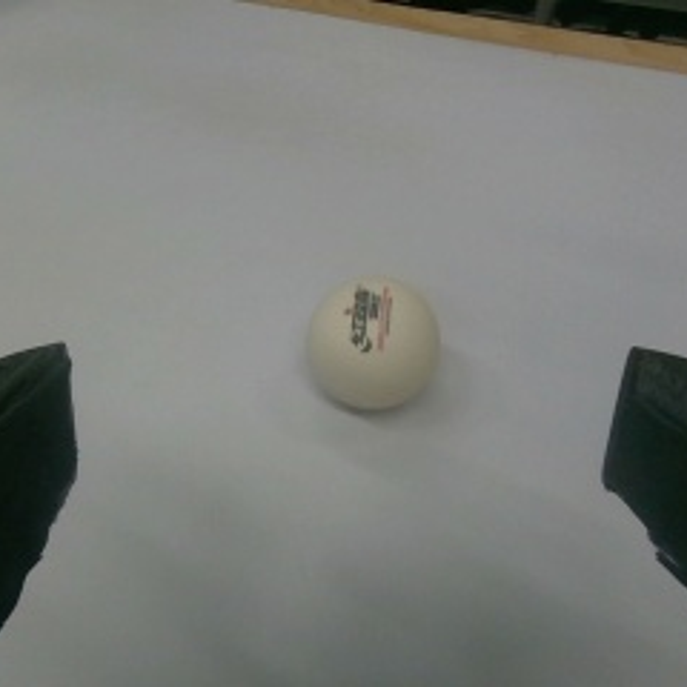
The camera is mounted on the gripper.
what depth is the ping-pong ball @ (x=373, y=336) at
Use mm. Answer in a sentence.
The ping-pong ball @ (x=373, y=336) appears at a camera distance of 172 millimetres.
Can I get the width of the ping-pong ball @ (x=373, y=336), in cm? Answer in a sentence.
The span of the ping-pong ball @ (x=373, y=336) from edge to edge is 3.8 centimetres.
